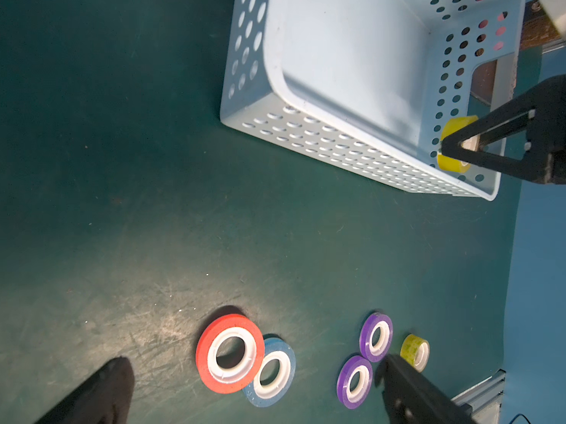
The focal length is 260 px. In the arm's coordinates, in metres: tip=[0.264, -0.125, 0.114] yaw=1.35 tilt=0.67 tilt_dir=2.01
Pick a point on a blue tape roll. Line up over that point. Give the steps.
Blue tape roll: pixel (264, 396)
Where the gripper would land: (182, 274)
Error right in the image ≈ 0.066 m
Error up in the image ≈ -0.112 m
Image right, in the arm's axes = (cos(yaw), sin(yaw)) = (cos(1.35), sin(1.35)) = (0.219, 0.976)
Image up, in the arm's axes = (-sin(yaw), cos(yaw)) = (-0.976, 0.219)
Move = error right × image right + error up × image up = 0.066 × (0.219, 0.976) + (-0.112) × (-0.976, 0.219) = (0.124, 0.040) m
Target = tip + move = (0.264, -0.125) + (0.124, 0.040) = (0.388, -0.085) m
Distance to move = √(0.124² + 0.040²) = 0.130 m
Lined up before the move (within 0.02 m)? 0.130 ≥ 0.02, so no
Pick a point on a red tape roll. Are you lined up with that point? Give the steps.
Red tape roll: pixel (223, 380)
Where the gripper would land: (182, 274)
Error right in the image ≈ 0.027 m
Error up in the image ≈ -0.080 m
Image right, in the arm's axes = (cos(yaw), sin(yaw)) = (cos(1.35), sin(1.35)) = (0.219, 0.976)
Image up, in the arm's axes = (-sin(yaw), cos(yaw)) = (-0.976, 0.219)
Move = error right × image right + error up × image up = 0.027 × (0.219, 0.976) + (-0.080) × (-0.976, 0.219) = (0.084, 0.009) m
Target = tip + move = (0.264, -0.125) + (0.084, 0.009) = (0.348, -0.116) m
Distance to move = √(0.084² + 0.009²) = 0.084 m
Lined up (within 0.02 m)? 0.084 ≥ 0.02, so no
